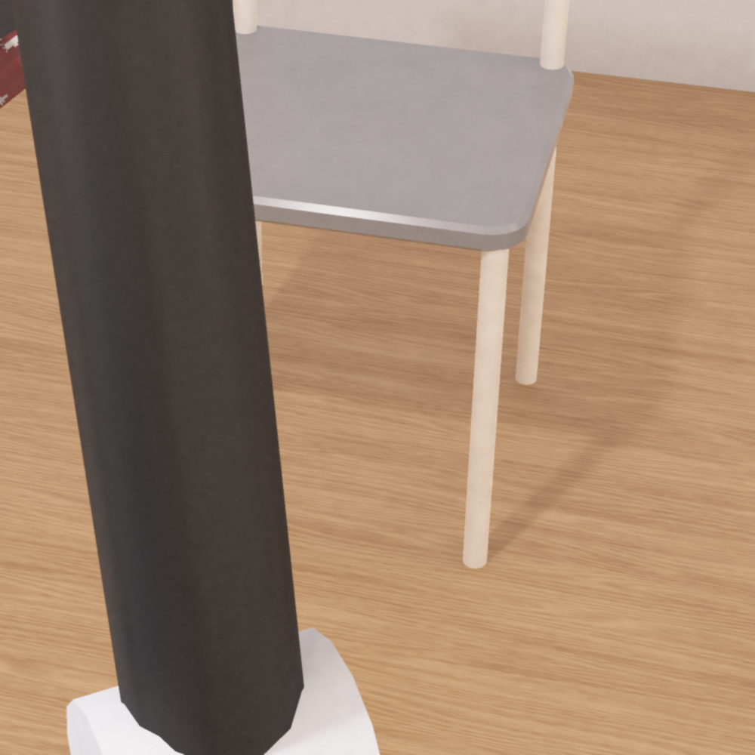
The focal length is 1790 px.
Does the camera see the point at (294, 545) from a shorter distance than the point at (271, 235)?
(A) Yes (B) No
(A) Yes
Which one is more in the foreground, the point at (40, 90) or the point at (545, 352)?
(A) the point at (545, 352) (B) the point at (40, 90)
(B) the point at (40, 90)
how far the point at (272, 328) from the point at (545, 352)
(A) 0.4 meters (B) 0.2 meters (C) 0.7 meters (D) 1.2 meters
(A) 0.4 meters
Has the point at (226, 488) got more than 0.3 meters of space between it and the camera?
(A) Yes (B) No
(A) Yes
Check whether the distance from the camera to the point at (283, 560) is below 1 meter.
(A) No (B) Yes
(B) Yes
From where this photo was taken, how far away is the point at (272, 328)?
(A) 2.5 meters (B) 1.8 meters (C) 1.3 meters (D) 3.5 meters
(A) 2.5 meters
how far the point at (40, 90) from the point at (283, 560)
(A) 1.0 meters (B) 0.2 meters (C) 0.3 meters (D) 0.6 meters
(B) 0.2 meters
